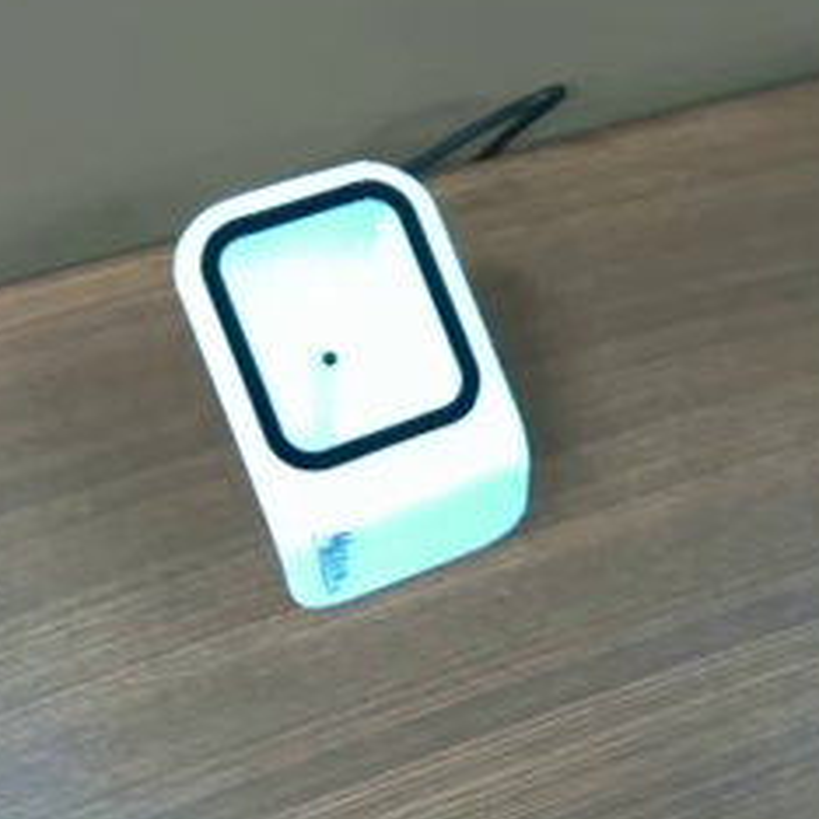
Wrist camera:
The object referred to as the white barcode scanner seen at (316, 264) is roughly 0.139 meters long.
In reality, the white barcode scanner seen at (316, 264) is 0.089 meters wide.
